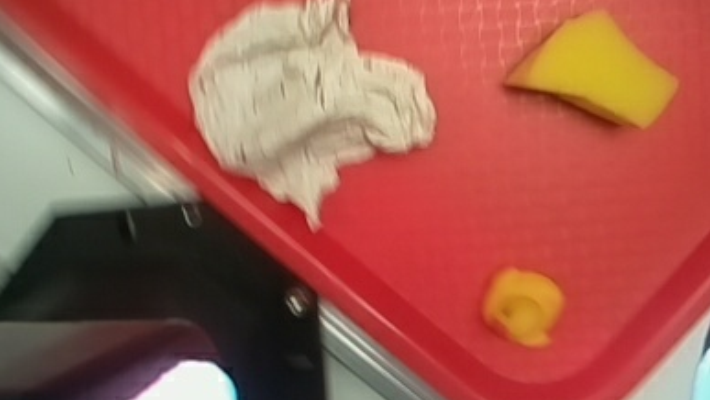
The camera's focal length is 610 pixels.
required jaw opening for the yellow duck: 3.2 cm
